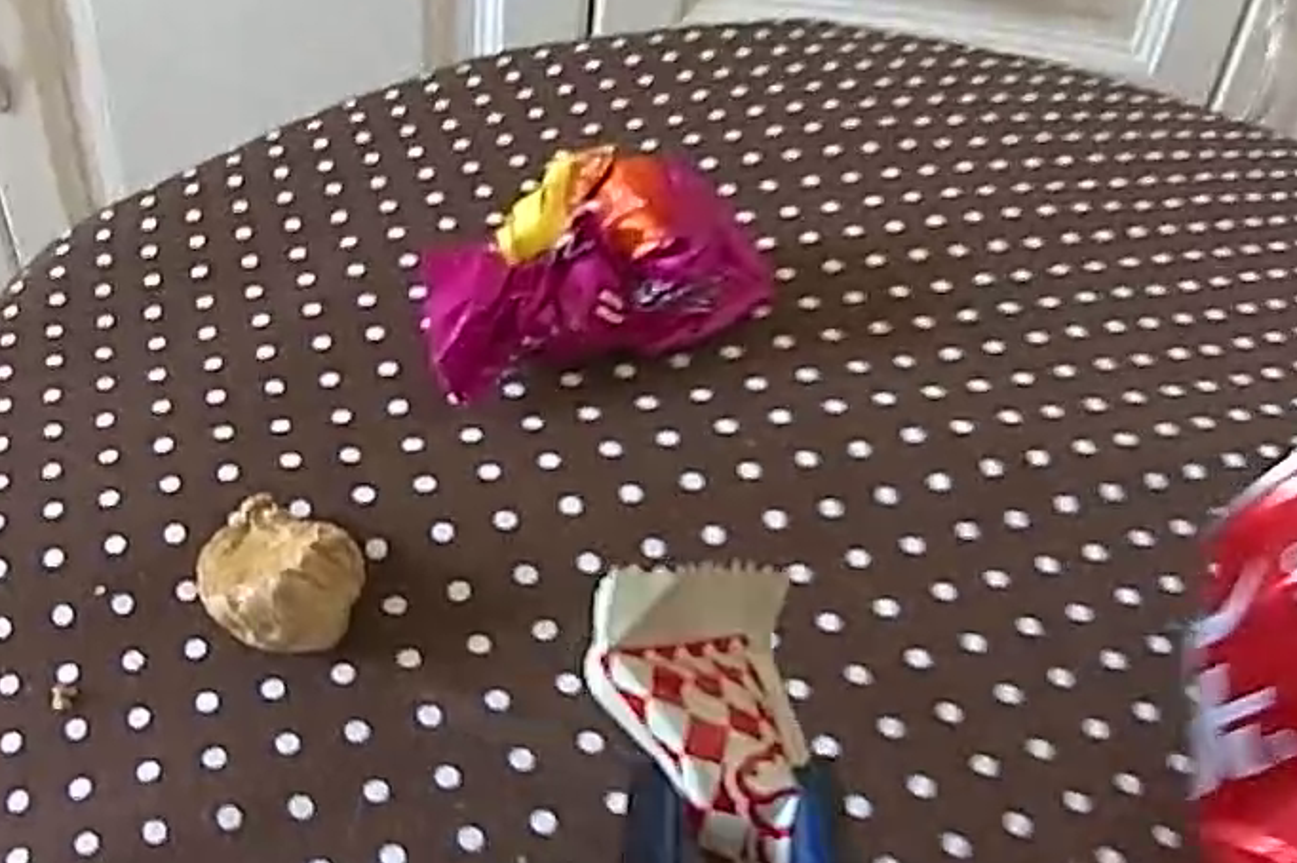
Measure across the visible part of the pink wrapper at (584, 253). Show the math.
Actual size ~ 4.3 cm
Endpoints: (561, 159), (610, 360)
Size in pixels = sqrt((610 - 561)**2 + (360 - 159)**2) = 207 px
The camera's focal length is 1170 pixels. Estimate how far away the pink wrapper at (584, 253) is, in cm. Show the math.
Distance = focal length * actual size / size in pixels = 1170 * 4.3 / 207 = 24.3 cm
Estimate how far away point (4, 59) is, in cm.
59.3
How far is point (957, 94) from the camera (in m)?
0.34
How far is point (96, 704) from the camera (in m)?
0.17
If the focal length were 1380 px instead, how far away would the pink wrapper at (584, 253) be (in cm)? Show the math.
Distance = focal length * actual size / size in pixels = 1380 * 4.3 / 207 = 28.7 cm
